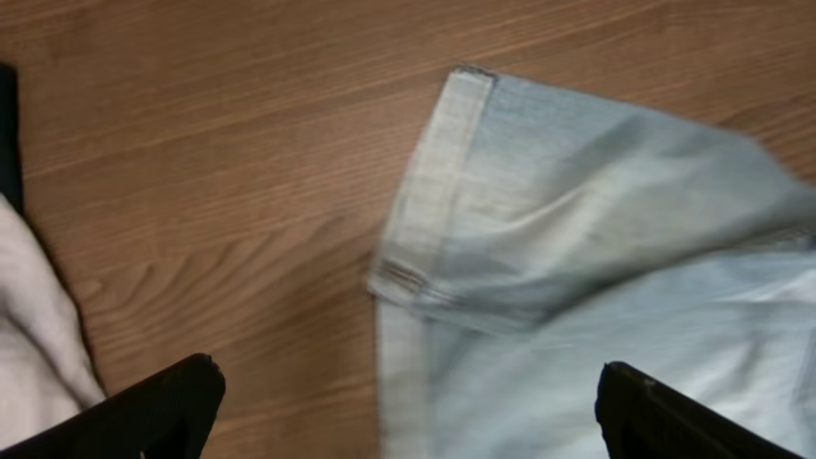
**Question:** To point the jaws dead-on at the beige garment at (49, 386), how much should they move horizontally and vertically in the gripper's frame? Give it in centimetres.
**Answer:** Left: 23.3 cm / down: 13.6 cm

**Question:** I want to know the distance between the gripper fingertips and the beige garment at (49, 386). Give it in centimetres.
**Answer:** Approx. 29.7 cm

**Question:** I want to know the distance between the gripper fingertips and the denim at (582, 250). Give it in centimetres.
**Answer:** Approx. 26.5 cm

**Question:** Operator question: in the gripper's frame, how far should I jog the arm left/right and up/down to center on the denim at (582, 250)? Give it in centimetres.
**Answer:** Right: 13.5 cm / down: 8.3 cm

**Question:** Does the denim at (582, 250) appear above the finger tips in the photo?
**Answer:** Yes

